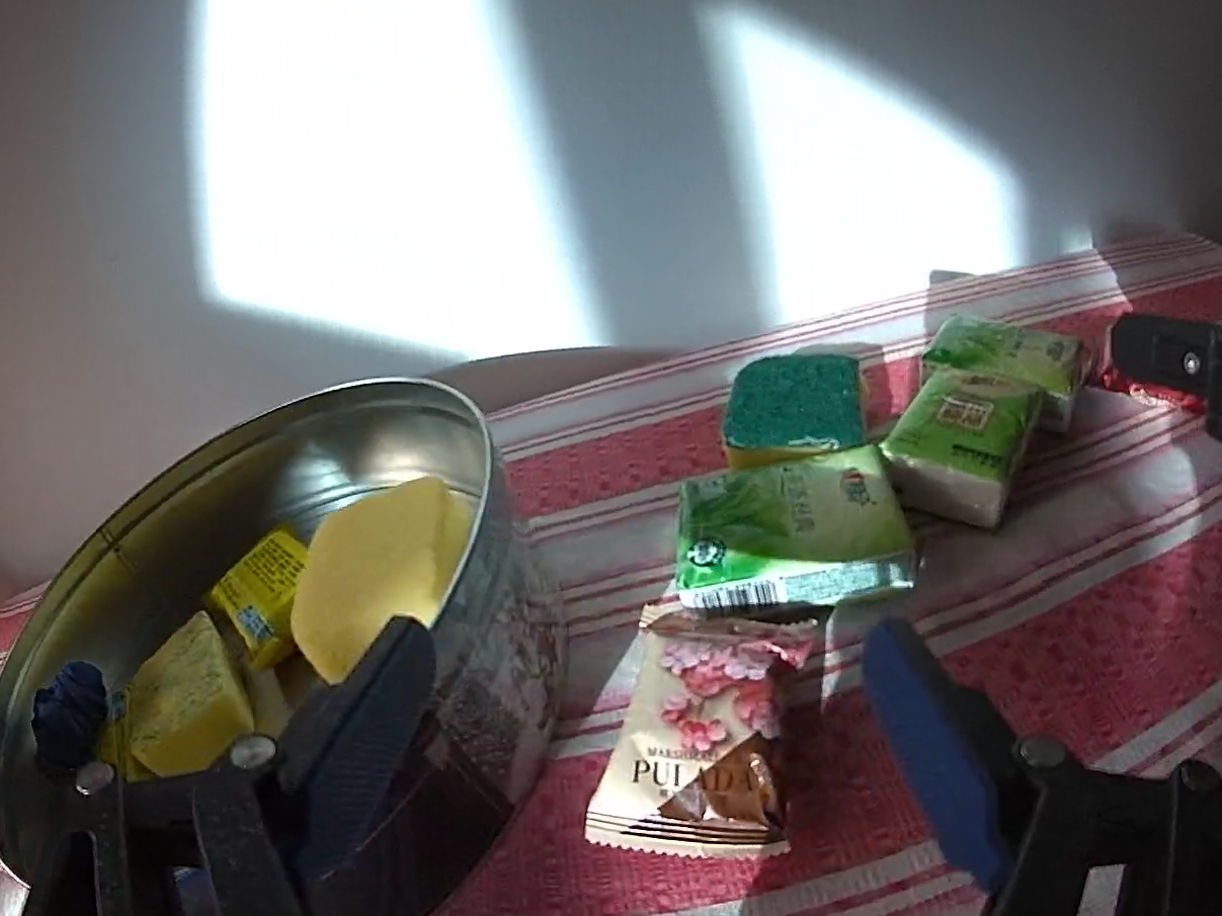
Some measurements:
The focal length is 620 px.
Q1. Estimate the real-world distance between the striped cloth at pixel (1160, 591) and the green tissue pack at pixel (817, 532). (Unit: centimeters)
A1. roughly 12.4 centimeters

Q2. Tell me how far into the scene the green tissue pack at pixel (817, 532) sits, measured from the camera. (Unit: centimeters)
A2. Its depth is about 17.9 centimeters.

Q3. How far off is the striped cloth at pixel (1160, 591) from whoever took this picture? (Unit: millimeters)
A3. Roughly 149 millimeters from the viewpoint.

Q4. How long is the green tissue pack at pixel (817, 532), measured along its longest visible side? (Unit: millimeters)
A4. I'd guess 70 millimeters.

